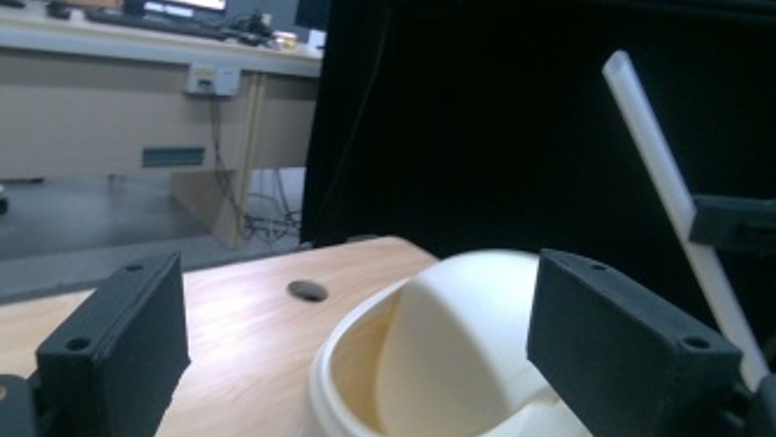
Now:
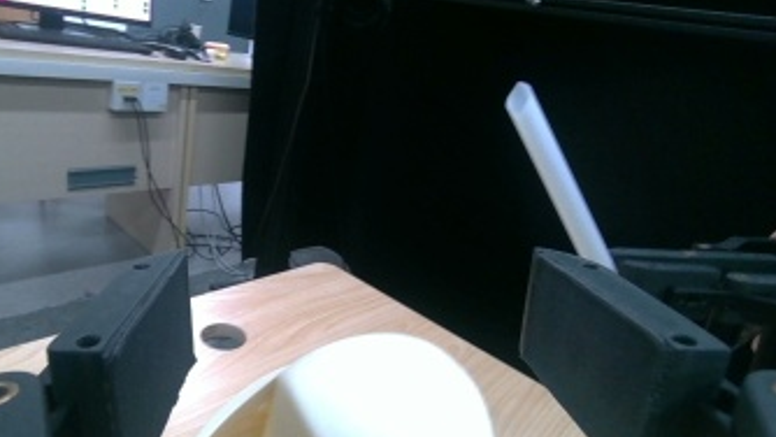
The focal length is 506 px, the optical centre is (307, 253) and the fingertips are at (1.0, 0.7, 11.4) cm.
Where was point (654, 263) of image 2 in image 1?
[731, 205]
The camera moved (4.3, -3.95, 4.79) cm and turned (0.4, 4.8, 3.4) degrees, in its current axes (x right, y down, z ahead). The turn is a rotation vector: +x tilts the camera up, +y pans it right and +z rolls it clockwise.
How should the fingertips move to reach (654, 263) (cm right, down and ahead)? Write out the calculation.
Same point in image 1: (731, 205)
Lens distortion: small
With the camera's turn undone = (731, 205) rotated by (-0.4, -4.8, -3.4) degrees = (660, 189)
Parallax in y = 189 - 263 = -74 px
Pixels from centre = 189 - 253 = -64 px
Depth = (focal length × move down - pixels from centre × move ahead) / parallax = (506 × (-3.95) - (-64) × 4.79) / (-74) = (-1998.7 - (-306.56)) / (-74) = -1692.14 / (-74) = 22.9 cm
Right of the camera ≈ 15.9 cm
Down from the camera ≈ 0.5 cm
Offset = (right, down, depth) - fingertips = (15.9, 0.5, 22.9) - (1.0, 0.7, 11.4) = (14.9, -0.2, 11.5) cm
Between the fingers? no
